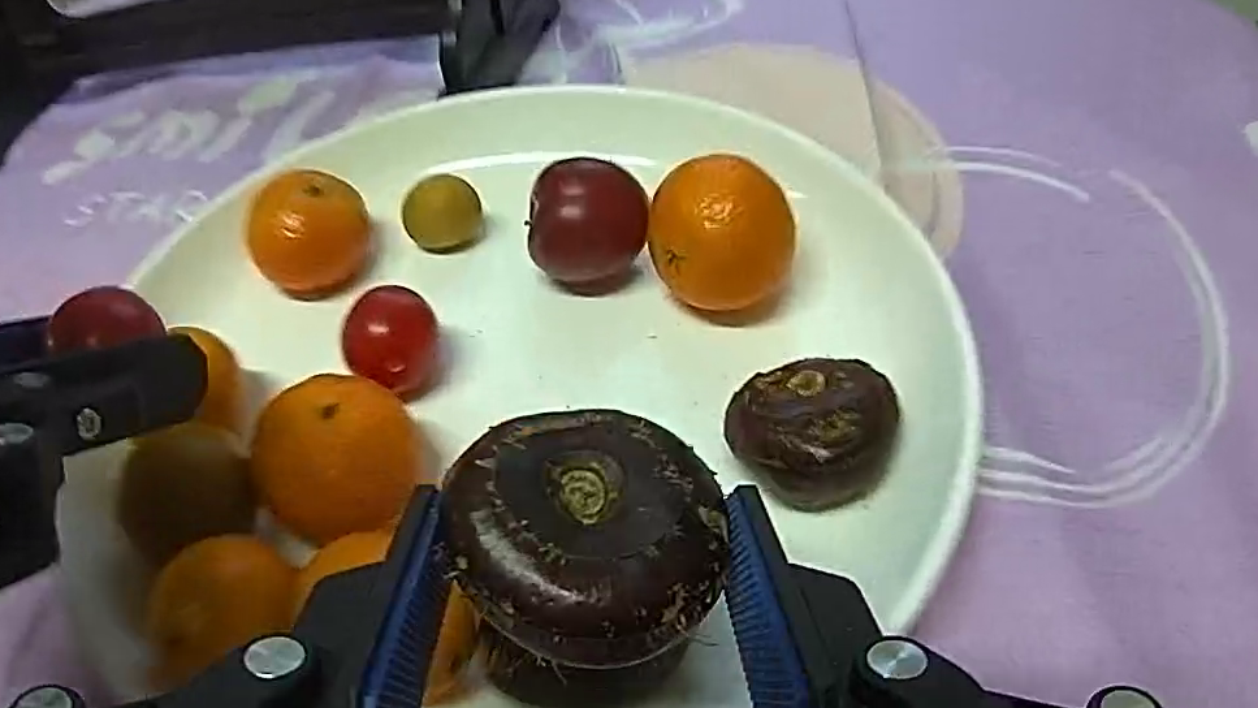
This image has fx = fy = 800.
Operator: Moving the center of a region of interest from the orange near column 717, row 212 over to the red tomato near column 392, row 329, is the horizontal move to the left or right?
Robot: left
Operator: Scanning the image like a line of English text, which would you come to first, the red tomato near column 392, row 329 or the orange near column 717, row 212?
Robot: the red tomato
